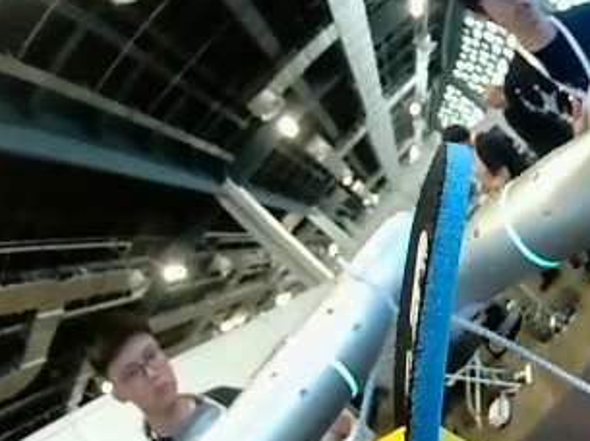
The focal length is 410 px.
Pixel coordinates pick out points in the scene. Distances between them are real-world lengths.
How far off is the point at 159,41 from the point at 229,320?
487.5cm

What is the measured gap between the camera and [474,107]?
6.83 m

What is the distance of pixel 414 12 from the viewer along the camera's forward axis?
248.47 inches

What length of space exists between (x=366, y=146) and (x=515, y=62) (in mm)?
7024

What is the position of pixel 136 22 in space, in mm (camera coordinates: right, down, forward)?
(-1900, -2169, 3908)

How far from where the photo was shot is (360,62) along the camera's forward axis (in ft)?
20.63

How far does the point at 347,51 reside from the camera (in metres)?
5.92

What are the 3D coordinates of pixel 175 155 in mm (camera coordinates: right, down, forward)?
(-1881, -1007, 6058)

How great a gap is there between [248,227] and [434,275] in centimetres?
686.8

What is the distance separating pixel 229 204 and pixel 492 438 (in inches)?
215.01

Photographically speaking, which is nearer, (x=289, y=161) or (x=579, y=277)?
(x=579, y=277)

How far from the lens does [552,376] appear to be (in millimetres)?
2050

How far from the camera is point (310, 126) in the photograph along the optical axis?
728.3 centimetres

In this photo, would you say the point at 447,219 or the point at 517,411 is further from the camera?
the point at 517,411

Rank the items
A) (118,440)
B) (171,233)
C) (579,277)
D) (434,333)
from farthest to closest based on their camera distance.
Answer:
(171,233) → (118,440) → (579,277) → (434,333)

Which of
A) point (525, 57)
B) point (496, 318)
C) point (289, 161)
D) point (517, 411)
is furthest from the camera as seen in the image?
point (289, 161)

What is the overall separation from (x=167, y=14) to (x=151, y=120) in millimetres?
1560

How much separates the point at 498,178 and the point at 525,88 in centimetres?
198.3

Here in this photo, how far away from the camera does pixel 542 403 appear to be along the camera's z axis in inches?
76.23

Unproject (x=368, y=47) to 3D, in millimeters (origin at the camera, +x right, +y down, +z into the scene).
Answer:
(996, -2787, 6070)

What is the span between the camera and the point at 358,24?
553.4 cm

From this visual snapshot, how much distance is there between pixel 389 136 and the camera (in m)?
7.53

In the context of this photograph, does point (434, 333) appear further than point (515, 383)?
No
